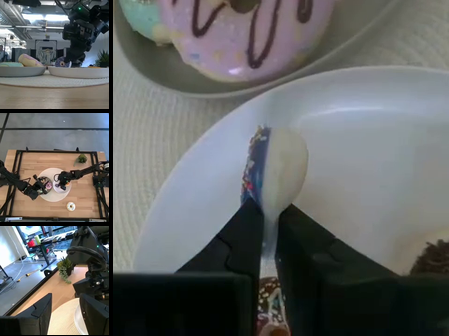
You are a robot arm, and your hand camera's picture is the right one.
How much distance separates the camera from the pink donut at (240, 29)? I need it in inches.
The pink donut at (240, 29) sits about 5.3 in away.
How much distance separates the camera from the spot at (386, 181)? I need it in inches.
The spot at (386, 181) sits about 5.2 in away.
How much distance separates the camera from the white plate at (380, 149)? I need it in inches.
The white plate at (380, 149) sits about 5.3 in away.
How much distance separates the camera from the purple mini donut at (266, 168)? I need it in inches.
The purple mini donut at (266, 168) sits about 3.8 in away.
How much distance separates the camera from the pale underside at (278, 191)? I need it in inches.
The pale underside at (278, 191) sits about 3.8 in away.
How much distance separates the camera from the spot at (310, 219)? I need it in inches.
The spot at (310, 219) sits about 3.5 in away.
